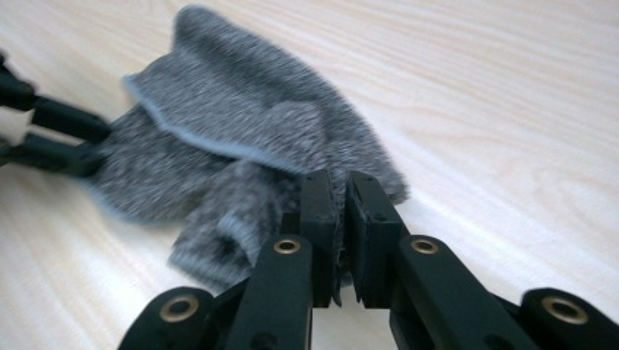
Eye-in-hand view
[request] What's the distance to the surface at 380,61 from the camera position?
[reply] Maybe 9.4 inches.
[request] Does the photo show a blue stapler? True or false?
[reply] false
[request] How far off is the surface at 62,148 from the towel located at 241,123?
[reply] They're about 4.2 inches apart.
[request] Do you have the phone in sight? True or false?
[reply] false
